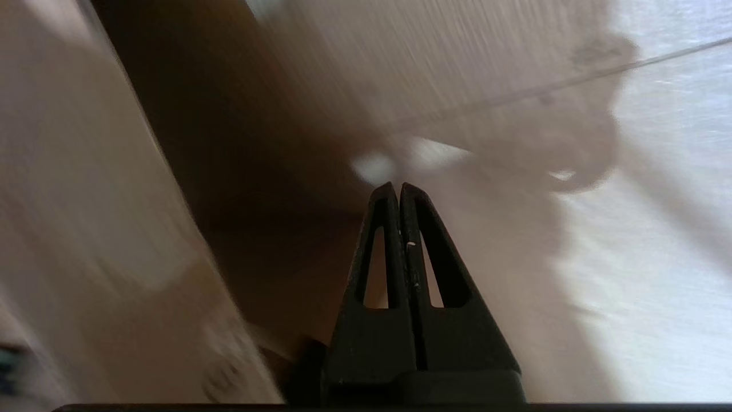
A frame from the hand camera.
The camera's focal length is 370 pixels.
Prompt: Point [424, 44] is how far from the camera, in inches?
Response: 8.2 inches

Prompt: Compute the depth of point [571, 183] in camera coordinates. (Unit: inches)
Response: 8.8 inches

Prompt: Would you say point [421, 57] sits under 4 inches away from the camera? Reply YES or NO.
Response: NO

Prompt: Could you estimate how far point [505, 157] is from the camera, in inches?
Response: 9.0 inches

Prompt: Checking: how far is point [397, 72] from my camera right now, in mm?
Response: 222 millimeters

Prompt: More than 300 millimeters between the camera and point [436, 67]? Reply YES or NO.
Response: NO

